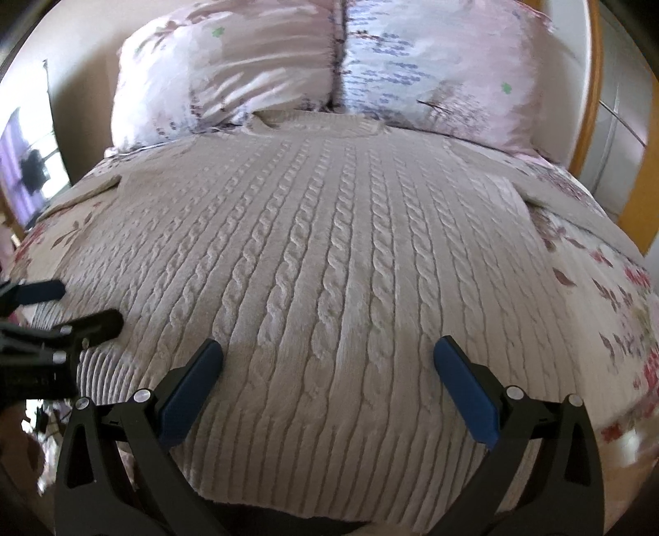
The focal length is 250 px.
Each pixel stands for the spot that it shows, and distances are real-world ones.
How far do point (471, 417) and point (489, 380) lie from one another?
0.56 inches

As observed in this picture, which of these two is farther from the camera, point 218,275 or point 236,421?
point 218,275

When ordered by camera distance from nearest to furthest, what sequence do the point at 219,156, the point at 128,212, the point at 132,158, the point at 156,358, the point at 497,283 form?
the point at 156,358, the point at 497,283, the point at 128,212, the point at 219,156, the point at 132,158

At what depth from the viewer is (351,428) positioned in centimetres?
8.8

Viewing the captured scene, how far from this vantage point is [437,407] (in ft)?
0.30

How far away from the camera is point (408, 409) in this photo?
93 millimetres

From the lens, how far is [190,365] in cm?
8.2

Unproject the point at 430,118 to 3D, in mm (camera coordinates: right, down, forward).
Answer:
(178, -262, 366)

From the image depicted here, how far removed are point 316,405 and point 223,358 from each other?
0.05 m

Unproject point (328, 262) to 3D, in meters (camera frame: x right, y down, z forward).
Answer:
(-0.001, -0.003, 0.151)

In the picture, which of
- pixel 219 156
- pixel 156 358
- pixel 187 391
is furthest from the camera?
pixel 219 156

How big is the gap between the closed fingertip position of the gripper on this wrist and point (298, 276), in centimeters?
3.8

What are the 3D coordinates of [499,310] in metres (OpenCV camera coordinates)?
(0.101, 0.025, 0.124)

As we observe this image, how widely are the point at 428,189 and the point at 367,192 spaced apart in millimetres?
62

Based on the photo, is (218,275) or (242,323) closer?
(242,323)

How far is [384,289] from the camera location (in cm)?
13.6

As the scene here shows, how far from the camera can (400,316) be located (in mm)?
124

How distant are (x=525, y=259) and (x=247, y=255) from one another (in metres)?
0.20

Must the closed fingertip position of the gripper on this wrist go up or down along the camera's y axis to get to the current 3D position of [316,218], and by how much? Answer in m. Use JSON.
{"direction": "up", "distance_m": 0.072}

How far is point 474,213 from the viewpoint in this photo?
0.631ft

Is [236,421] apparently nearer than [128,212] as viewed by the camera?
Yes

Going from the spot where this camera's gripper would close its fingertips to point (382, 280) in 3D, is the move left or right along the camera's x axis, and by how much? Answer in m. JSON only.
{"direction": "right", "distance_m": 0.028}

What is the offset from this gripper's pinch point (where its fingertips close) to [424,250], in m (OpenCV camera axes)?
(0.061, -0.048, 0.029)

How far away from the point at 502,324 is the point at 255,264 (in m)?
0.15

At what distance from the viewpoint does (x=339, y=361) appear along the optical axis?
0.357 feet

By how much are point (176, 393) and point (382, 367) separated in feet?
0.28

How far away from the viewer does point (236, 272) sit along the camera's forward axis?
143mm
